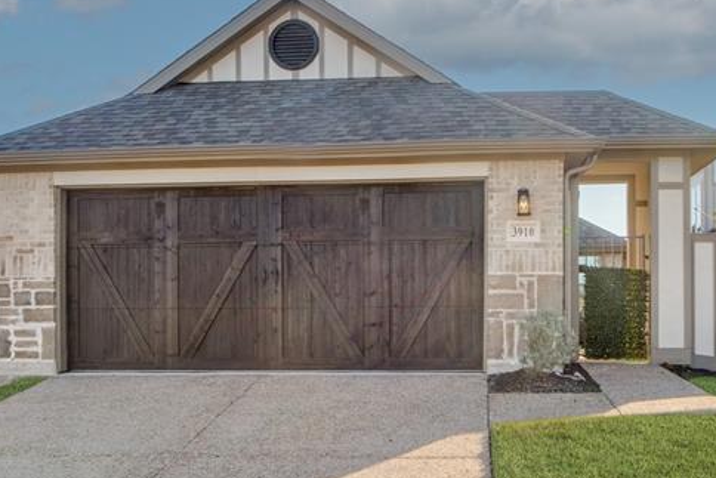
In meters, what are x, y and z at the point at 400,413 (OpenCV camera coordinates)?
(0.44, 1.77, 9.65)

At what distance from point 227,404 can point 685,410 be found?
477 centimetres

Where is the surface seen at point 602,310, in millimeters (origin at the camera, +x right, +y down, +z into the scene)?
(3631, 1045, 13786)

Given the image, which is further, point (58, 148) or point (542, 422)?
point (58, 148)

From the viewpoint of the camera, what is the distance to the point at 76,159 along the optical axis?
12.2m

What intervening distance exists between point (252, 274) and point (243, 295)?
0.29 metres

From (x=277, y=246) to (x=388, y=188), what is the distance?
163 cm

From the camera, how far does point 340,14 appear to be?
13684 millimetres

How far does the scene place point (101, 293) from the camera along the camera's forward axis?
41.5ft

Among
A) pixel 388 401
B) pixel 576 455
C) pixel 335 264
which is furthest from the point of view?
pixel 335 264

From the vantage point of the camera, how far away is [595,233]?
29698 mm

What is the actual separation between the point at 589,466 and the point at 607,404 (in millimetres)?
2469

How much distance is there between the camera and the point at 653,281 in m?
13.2

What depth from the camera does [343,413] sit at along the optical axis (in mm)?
9748

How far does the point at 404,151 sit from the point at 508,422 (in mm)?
3994

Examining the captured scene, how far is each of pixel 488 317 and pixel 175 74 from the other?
6.24 meters

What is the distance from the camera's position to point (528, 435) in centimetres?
827

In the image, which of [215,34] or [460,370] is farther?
[215,34]

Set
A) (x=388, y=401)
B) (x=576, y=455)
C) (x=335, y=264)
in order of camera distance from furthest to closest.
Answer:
(x=335, y=264) > (x=388, y=401) > (x=576, y=455)

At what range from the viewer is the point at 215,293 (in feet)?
40.4

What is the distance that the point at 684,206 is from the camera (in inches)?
522

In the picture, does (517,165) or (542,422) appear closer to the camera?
(542,422)

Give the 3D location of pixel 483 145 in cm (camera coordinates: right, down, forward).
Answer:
(155, -115, 1145)
